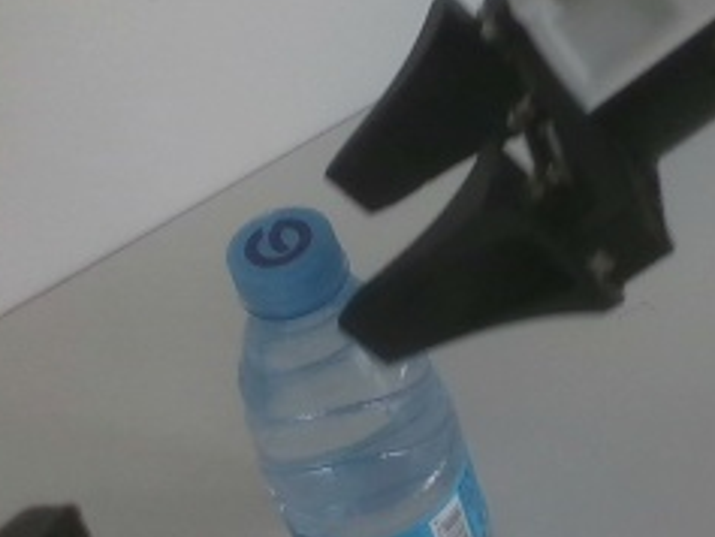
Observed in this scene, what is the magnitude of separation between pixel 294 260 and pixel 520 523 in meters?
0.17

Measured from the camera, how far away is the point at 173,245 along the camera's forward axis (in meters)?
0.69

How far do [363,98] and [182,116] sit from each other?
0.10 metres

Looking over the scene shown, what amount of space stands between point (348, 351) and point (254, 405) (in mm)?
35

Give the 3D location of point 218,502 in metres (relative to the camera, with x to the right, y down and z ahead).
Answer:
(-0.055, 0.093, 0.556)

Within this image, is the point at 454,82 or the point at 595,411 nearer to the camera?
the point at 454,82

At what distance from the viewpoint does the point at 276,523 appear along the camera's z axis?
1.768 feet

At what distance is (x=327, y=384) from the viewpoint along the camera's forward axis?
40.5cm

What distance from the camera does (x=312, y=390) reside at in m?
0.41

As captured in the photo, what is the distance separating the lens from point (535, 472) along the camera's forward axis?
521mm

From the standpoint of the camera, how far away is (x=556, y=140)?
338mm

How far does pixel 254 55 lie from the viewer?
0.66 m

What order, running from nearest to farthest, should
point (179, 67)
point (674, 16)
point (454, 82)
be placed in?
point (674, 16)
point (454, 82)
point (179, 67)

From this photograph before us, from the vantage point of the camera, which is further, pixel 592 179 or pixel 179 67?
pixel 179 67

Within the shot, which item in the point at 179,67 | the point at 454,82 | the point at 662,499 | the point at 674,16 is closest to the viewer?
the point at 674,16

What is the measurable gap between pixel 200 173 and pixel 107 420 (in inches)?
5.28

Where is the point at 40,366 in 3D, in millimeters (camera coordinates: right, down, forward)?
(-145, 45, 649)

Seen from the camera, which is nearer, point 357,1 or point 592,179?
point 592,179

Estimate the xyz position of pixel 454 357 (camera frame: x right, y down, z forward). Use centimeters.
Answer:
(4.1, 3.8, 58.0)

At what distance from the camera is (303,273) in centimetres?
38.8

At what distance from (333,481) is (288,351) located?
0.05 metres

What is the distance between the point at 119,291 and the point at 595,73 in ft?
1.25

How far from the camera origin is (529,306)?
1.176 ft
